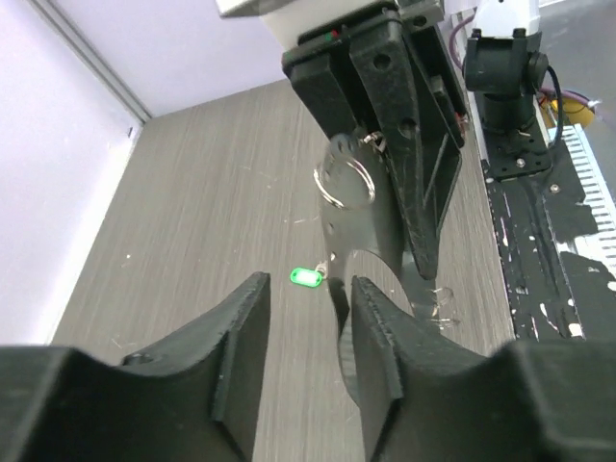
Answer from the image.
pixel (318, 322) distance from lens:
526 millimeters
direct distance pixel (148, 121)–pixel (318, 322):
721 millimeters
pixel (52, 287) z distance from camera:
751 millimeters
